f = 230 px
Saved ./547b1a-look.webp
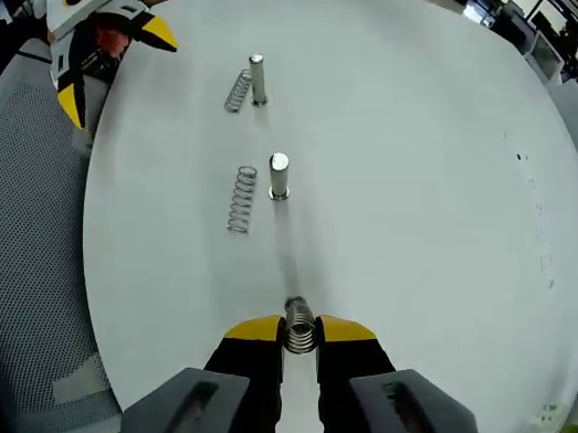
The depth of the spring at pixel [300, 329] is 118mm.
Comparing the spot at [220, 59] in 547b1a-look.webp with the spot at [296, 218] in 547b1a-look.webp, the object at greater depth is the spot at [220, 59] in 547b1a-look.webp.
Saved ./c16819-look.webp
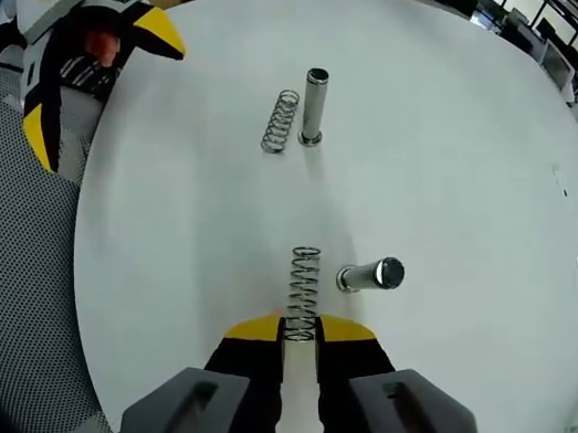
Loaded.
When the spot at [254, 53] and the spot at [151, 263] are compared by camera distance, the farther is the spot at [254, 53].
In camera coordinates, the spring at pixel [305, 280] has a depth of 130mm.
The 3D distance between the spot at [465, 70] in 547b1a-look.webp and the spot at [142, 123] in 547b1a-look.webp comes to 503mm.
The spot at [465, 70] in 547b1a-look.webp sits 262mm from the camera.
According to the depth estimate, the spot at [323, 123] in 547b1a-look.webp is 209mm from the camera.
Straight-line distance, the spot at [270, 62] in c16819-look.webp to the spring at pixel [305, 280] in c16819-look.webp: 196mm.
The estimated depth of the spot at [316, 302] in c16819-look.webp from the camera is 126mm.
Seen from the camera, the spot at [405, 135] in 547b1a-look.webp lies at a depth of 212mm.
